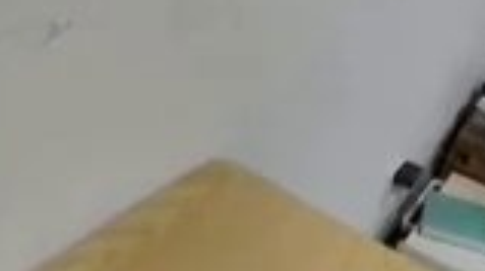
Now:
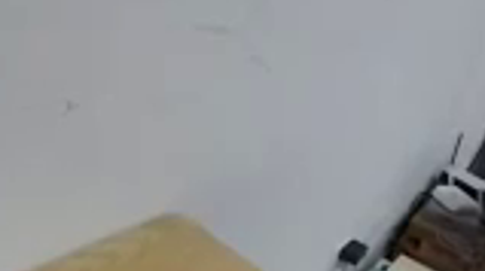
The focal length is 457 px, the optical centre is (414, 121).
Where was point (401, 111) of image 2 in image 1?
[451, 16]
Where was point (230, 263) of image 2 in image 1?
[300, 215]
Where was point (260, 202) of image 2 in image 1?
[316, 131]
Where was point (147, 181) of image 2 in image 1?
[182, 121]
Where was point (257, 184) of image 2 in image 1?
[312, 110]
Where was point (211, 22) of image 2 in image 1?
out of view
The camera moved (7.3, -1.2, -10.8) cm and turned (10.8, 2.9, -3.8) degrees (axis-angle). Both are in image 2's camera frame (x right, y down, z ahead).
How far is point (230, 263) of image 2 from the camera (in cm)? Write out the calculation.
Match in image 1: (300, 215)
Lens distortion: too large to triangulate
Depth by eye ~ 44.1 cm
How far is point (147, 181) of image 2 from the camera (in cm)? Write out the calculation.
Match in image 1: (182, 121)
Lens distortion: too large to triangulate
Depth by eye ~ 42.1 cm
